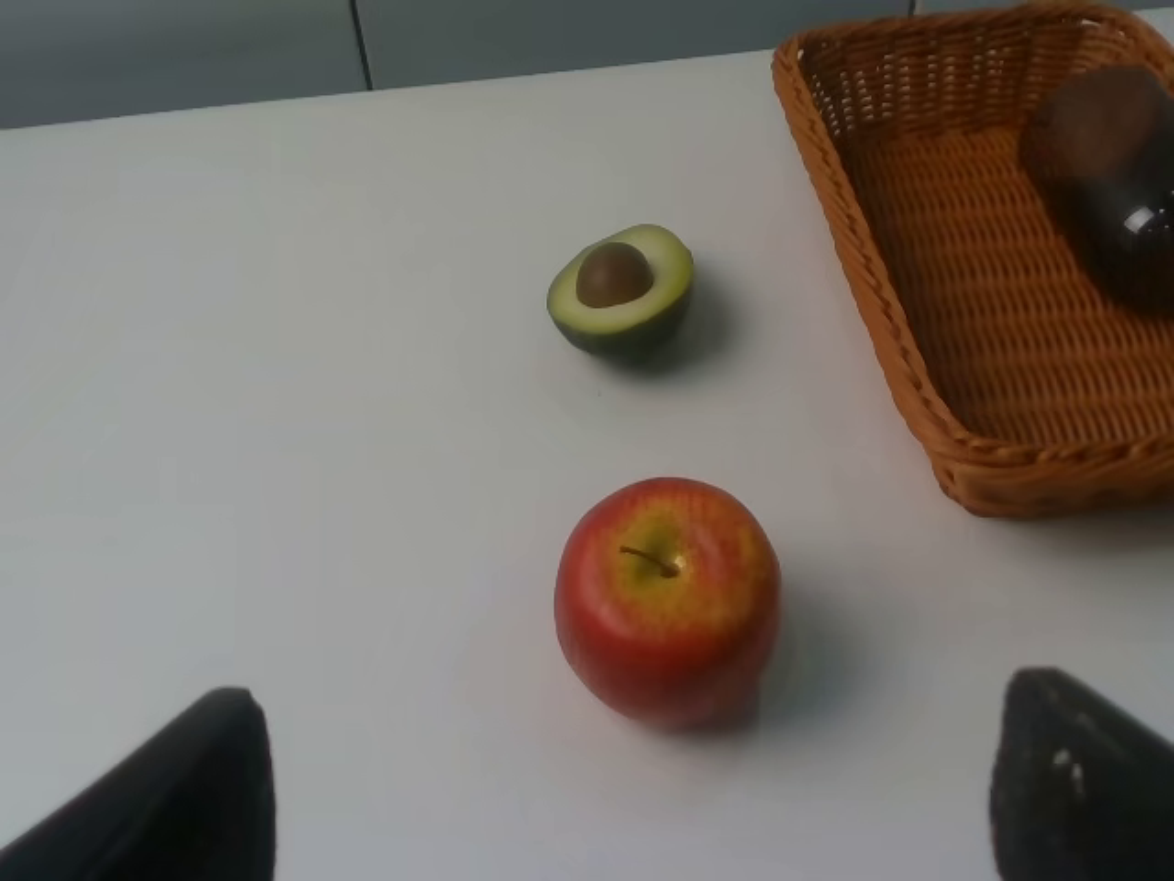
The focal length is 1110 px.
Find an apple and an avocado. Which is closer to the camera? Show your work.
Apple: at (670, 599), depth ~ 35.3 cm
Avocado: at (622, 287), depth ~ 47.8 cm
Depths: 35.3 < 47.8
Closer: apple
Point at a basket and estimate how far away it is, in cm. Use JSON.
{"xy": [973, 276], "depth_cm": 52.0}
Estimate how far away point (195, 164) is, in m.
0.59
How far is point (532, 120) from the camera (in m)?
0.62
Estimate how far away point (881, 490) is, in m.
0.46
